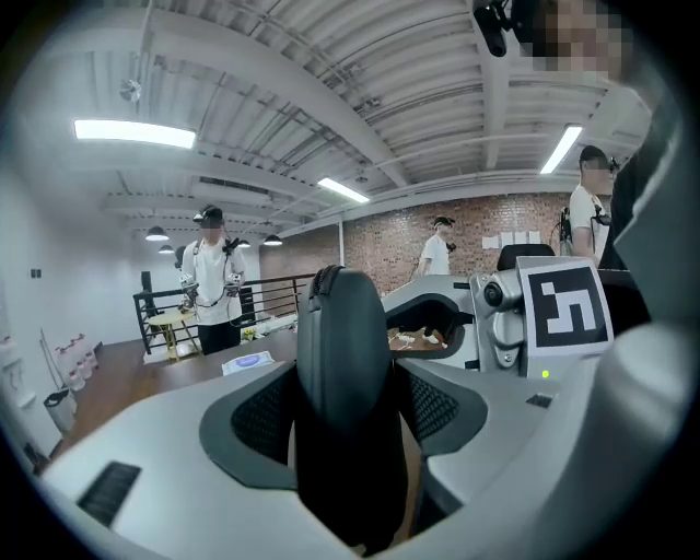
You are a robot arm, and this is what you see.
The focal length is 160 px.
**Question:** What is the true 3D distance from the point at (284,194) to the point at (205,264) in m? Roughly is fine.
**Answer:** about 3.2 metres

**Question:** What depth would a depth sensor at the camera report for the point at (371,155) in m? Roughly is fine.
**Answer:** about 2.0 metres

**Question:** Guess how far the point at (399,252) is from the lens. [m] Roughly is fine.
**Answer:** about 3.7 metres

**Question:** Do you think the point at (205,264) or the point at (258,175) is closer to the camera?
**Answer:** the point at (205,264)

